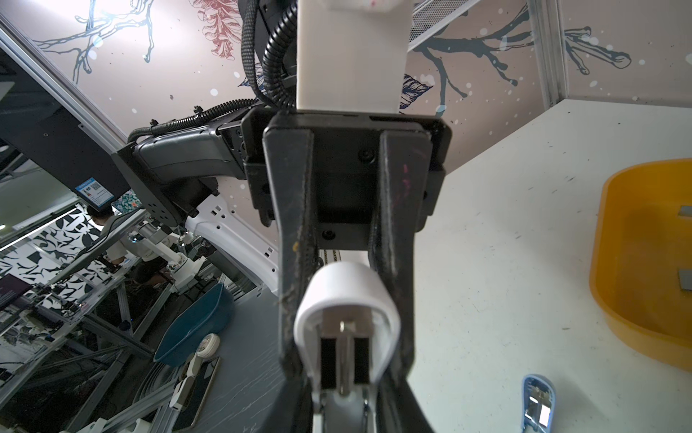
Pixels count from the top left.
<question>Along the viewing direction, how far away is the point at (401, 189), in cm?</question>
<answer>9 centimeters</answer>
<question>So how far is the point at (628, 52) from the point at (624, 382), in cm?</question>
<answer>61 centimeters</answer>
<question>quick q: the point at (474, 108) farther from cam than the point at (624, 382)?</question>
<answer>Yes</answer>
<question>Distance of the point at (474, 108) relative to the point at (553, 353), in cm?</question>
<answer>59 centimeters</answer>
